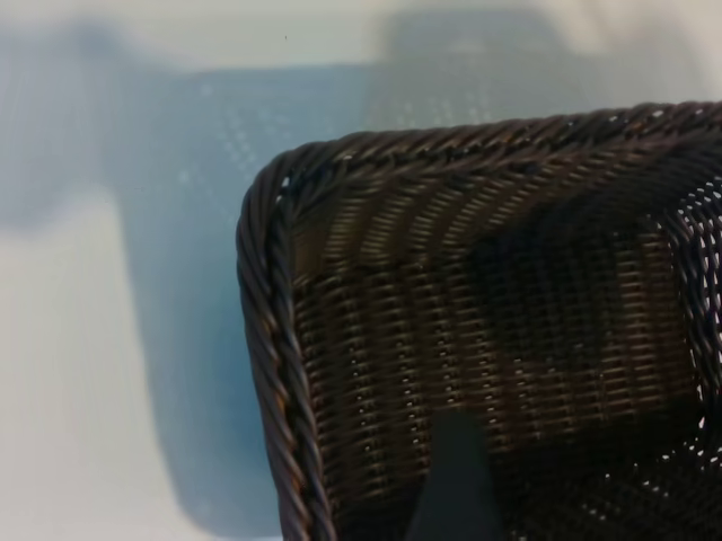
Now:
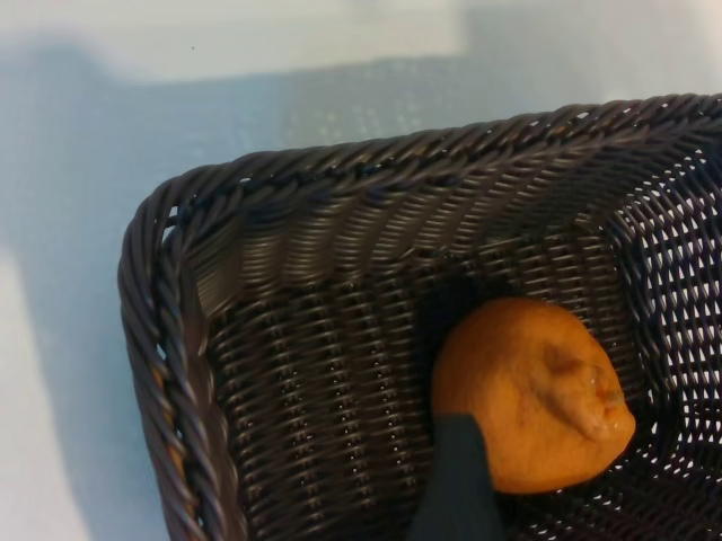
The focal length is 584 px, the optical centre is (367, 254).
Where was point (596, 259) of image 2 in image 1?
[654, 256]
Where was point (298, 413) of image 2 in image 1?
[366, 382]
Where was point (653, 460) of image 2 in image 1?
[699, 452]
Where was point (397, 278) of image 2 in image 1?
[464, 263]
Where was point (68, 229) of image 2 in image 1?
[171, 198]
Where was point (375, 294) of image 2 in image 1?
[442, 277]
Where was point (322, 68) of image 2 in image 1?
[401, 60]
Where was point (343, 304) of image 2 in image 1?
[412, 284]
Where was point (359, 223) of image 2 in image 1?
[438, 205]
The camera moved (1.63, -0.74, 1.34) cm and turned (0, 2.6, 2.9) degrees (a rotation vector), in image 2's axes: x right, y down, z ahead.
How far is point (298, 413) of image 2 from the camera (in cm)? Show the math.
Same point in image 1: (366, 382)
Lens distortion: small
Without the rotation = (366, 382) rotated by (0, -2.6, -2.9) degrees = (346, 383)
Disparity in x = 346 - 298 = 48 px
Pixels from centre = 346 - 367 = -21 px
Depth = (focal length × move right - pixels from centre × move ahead) / disparity = (584 × 1.63 - (-21) × 1.34) / 48 = (951.92 - (-28.14)) / 48 = 980.06 / 48 = 20.4 cm
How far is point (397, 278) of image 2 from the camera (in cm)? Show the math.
Same point in image 1: (464, 263)
Lens distortion: small
Without the rotation = (464, 263) rotated by (0, -2.6, -2.9) degrees = (437, 259)
Disparity in x = 437 - 397 = 40 px
Pixels from centre = 437 - 367 = 70 px
Depth = (focal length × move right - pixels from centre × move ahead) / disparity = (584 × 1.63 - 70 × 1.34) / 40 = (951.92 - 93.8) / 40 = 858.12 / 40 = 21.5 cm
